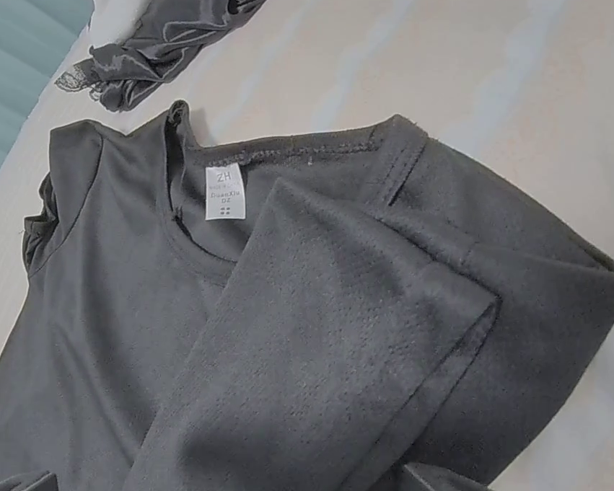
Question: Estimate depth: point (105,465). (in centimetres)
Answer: About 15.7 centimetres.

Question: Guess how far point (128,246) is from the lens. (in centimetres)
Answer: The camera is 22.7 centimetres from point (128,246).

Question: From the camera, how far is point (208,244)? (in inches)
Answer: That's 7.1 inches.

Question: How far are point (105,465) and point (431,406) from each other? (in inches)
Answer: Approximately 6.6 inches.

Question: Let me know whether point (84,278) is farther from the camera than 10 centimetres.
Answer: Yes.

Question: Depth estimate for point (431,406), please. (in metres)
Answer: 0.100 metres from the camera.

